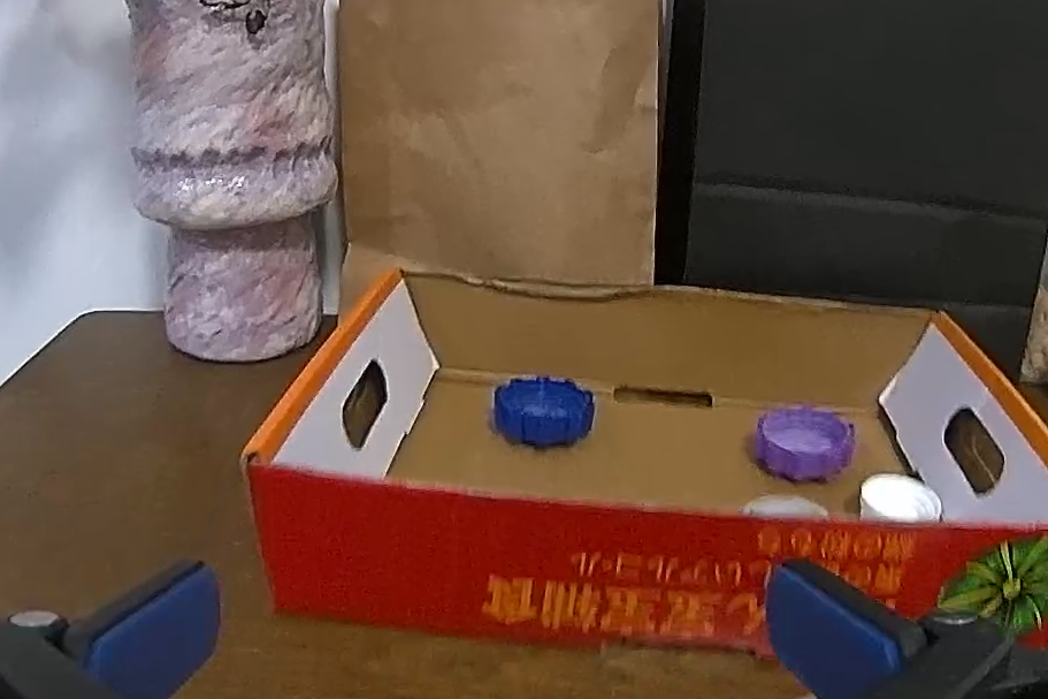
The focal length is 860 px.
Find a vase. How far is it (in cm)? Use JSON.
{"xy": [234, 107], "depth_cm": 46.7}
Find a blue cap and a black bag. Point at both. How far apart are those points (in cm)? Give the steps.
Blue cap: at (534, 409), depth ~ 45.3 cm
Black bag: at (866, 66), depth ~ 45.9 cm
Gap in the image plane ~ 28.5 cm
Depth gap = 45.9 - 45.3 = 0.6 cm
Total distance = sqrt(gap in the image plane**2 + depth gap**2) = sqrt(28.5**2 + 0.6**2) = 28.5 cm
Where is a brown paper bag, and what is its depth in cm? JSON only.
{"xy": [496, 71], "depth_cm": 51.8}
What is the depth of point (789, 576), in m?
0.128
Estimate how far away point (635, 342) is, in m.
0.503
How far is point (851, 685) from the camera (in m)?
0.104
